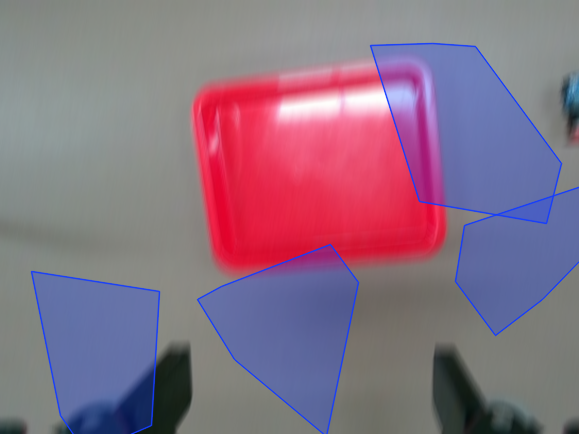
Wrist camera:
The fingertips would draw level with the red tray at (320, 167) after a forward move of 43.5 cm.
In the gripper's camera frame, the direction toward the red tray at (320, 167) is up.
